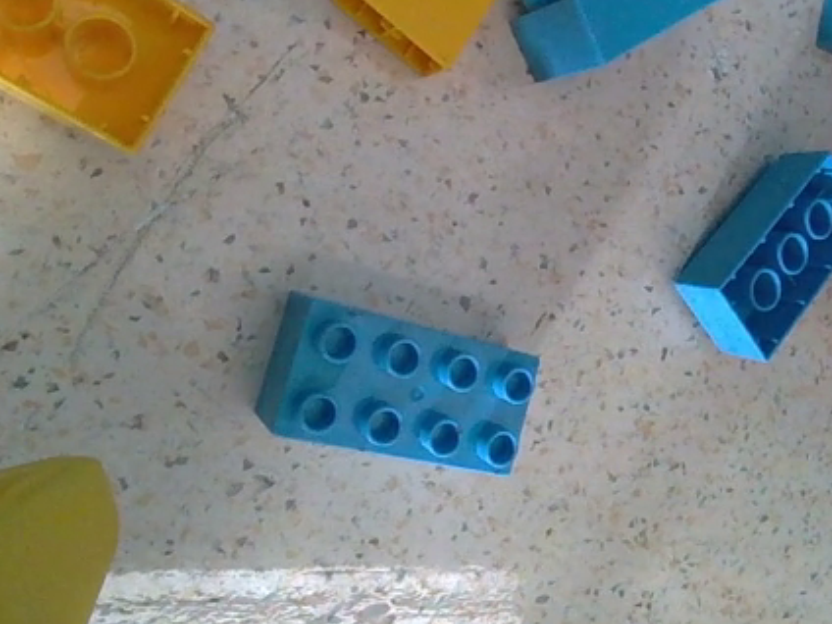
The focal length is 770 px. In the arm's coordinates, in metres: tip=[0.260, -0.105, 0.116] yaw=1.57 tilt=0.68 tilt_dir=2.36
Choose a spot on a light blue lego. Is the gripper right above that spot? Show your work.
Light blue lego: pixel (401, 387)
Spot straight below the gripper: (297, 374)
Offset right in the image ≈ 0.025 m
Offset up in the image ≈ -0.005 m
Image right, in the arm's axes = (cos(yaw), sin(yaw)) = (cos(1.57), sin(1.57)) = (0.001, 1.000)
Image up, in the arm's axes = (-sin(yaw), cos(yaw)) = (-1.000, 0.001)
Move = offset right × image right + offset up × image up = 0.025 × (0.001, 1.000) + (-0.005) × (-1.000, 0.001) = (0.005, 0.025) m
Goal = tip + move = (0.260, -0.105) + (0.005, 0.025) = (0.265, -0.080) m
Length of the move = √(0.005² + 0.025²) = 0.025 m
Lined up (within 0.02 m)? 0.025 ≥ 0.02, so no
